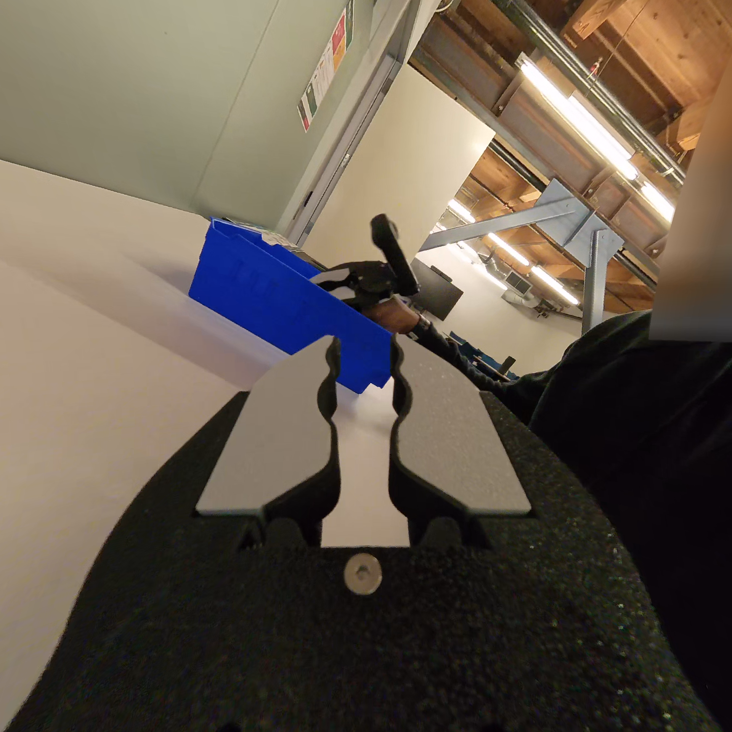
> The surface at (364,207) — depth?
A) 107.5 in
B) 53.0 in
A) 107.5 in
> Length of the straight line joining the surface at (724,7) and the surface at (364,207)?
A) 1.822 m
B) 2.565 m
B) 2.565 m
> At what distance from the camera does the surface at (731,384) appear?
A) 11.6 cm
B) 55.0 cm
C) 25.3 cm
C) 25.3 cm
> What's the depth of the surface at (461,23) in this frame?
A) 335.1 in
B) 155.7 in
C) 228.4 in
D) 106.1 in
D) 106.1 in
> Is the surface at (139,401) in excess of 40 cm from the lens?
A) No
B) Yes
A) No
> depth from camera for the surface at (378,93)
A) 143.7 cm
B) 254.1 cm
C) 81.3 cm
B) 254.1 cm
